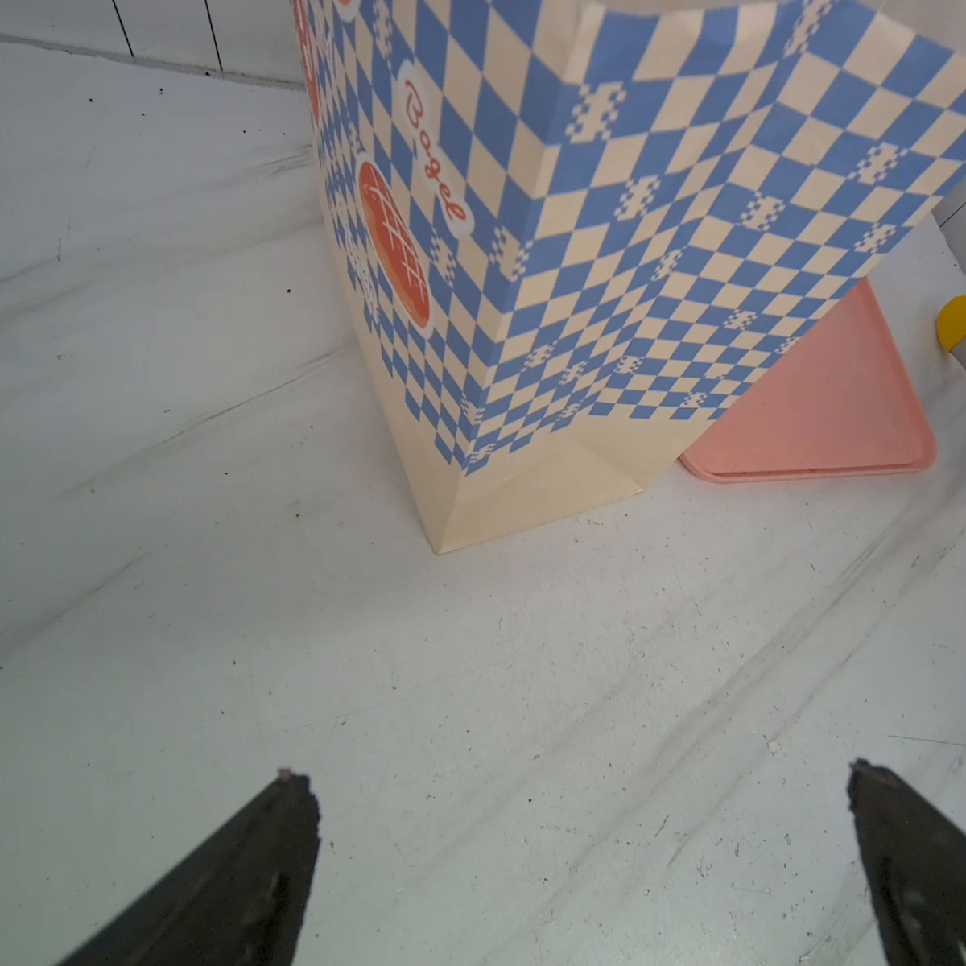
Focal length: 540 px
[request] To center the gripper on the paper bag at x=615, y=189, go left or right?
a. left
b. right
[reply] b.
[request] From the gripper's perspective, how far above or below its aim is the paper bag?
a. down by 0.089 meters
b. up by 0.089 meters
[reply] b.
